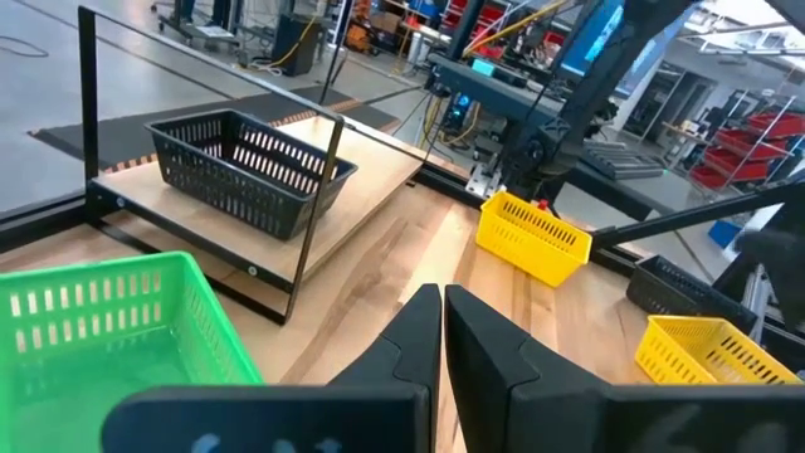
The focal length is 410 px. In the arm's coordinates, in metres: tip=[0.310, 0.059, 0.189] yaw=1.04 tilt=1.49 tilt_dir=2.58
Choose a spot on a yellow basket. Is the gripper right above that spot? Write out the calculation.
Yellow basket: pixel (523, 234)
Spot straight below the gripper: below the image
Offset right in the image ~ 0.191 m
Offset up in the image ~ 0.386 m
Image right, in the arm's axes = (cos(yaw), sin(yaw)) = (cos(1.04), sin(1.04)) = (0.506, 0.862)
Image up, in the arm's axes = (-sin(yaw), cos(yaw)) = (-0.862, 0.506)
Move = offset right * image right + offset up * image up = 0.191 * (0.506, 0.862) + 0.386 * (-0.862, 0.506) = (-0.236, 0.360) m
Goal = tip + move = (0.310, 0.059) + (-0.236, 0.360) = (0.074, 0.419) m
Length of the move = sqrt((-0.236)**2 + 0.360**2) = 0.430 m
Lined up (within 0.02 m)? 0.430 >= 0.02, so no
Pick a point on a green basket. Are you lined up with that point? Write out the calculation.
Green basket: pixel (116, 327)
Spot straight below the gripper: below the image
Offset right in the image ~ -0.156 m
Offset up in the image ~ 0.127 m
Image right, in the arm's axes = (cos(yaw), sin(yaw)) = (cos(1.04), sin(1.04)) = (0.506, 0.862)
Image up, in the arm's axes = (-sin(yaw), cos(yaw)) = (-0.862, 0.506)
Move = offset right * image right + offset up * image up = -0.156 * (0.506, 0.862) + 0.127 * (-0.862, 0.506) = (-0.188, -0.070) m
Goal = tip + move = (0.310, 0.059) + (-0.188, -0.070) = (0.122, -0.011) m
Length of the move = sqrt((-0.188)**2 + (-0.070)**2) = 0.201 m
Lined up (within 0.02 m)? 0.201 >= 0.02, so no
